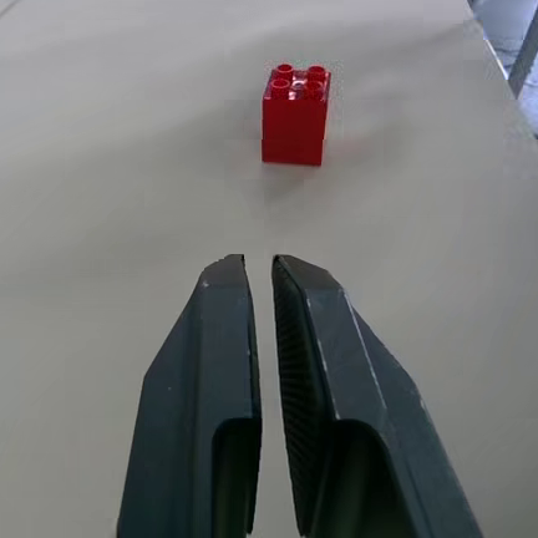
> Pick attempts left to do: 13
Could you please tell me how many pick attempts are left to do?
There are 13 pick attempts left to do.
> What's the span of the red cube near (295, 113) along its longest direction?
~50 millimetres.
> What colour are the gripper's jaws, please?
The gripper's jaws are black.
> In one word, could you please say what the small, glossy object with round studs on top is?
Brick
> What's the grasp width for the red cube near (295, 113)?
~33 millimetres.
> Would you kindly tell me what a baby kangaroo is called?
A baby kangaroo is called a joey.
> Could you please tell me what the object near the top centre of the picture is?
It is a toy building brick.
